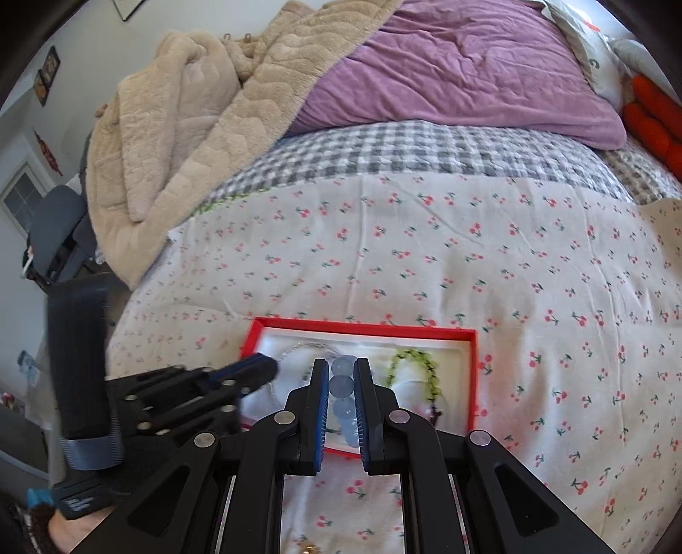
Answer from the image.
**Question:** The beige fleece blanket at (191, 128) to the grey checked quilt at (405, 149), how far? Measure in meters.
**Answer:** 0.602 metres.

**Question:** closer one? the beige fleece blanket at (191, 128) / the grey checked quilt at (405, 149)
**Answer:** The grey checked quilt.

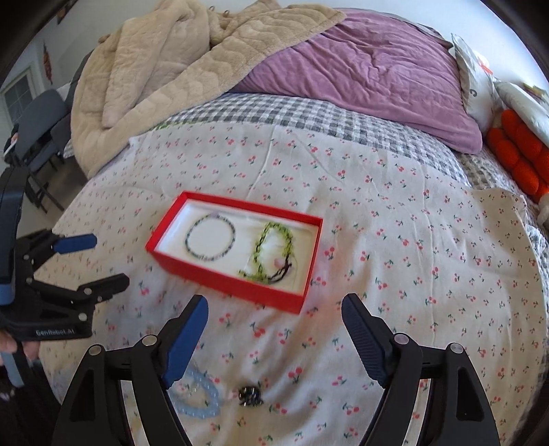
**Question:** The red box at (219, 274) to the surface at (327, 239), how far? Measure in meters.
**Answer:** 0.146 metres.

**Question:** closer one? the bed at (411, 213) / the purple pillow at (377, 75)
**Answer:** The bed.

